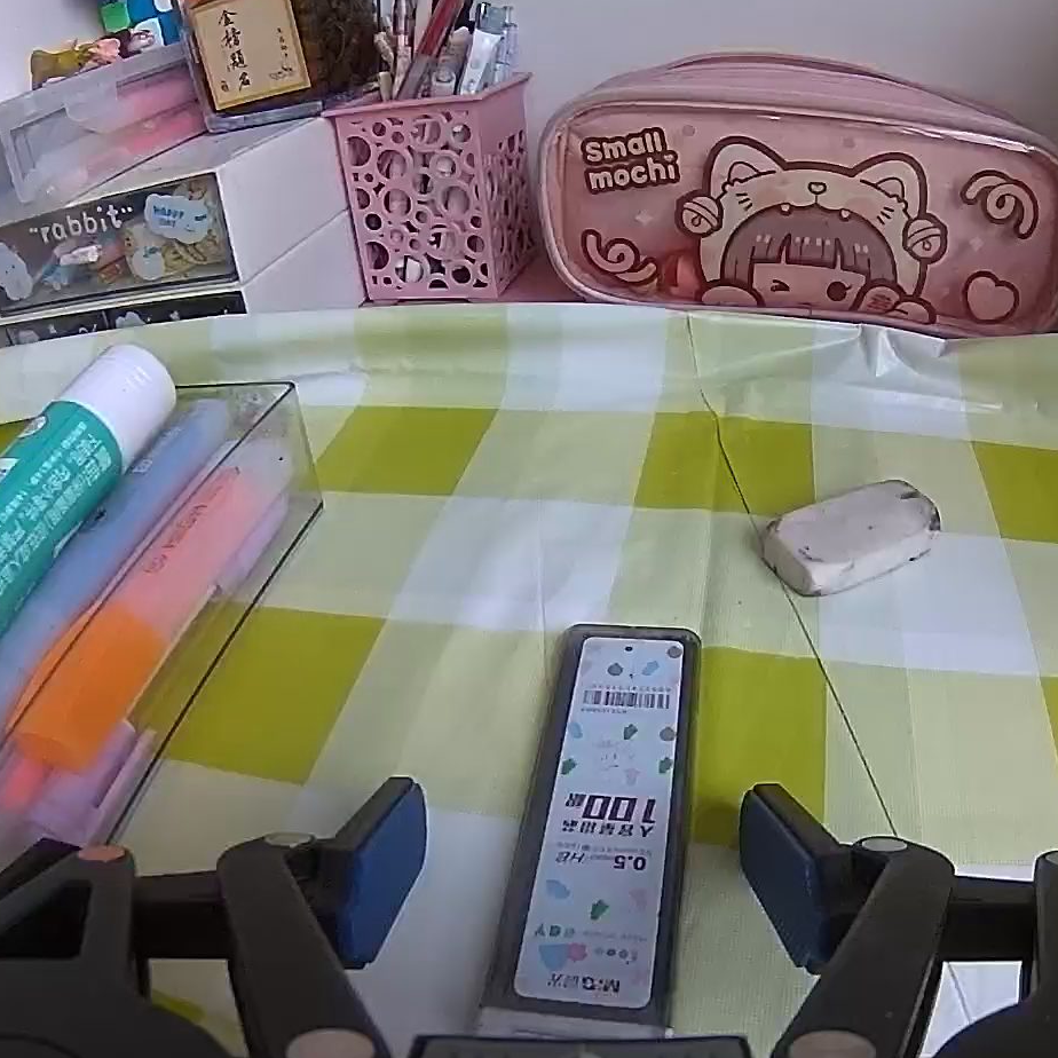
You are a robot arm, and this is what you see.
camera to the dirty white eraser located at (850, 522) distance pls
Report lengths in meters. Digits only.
0.217

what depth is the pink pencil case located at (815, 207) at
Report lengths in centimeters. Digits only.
29.1

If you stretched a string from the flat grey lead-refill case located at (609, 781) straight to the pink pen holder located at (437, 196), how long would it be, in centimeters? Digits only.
28.4

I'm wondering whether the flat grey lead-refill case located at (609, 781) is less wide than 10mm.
No

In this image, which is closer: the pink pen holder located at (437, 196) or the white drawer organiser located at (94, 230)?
white drawer organiser

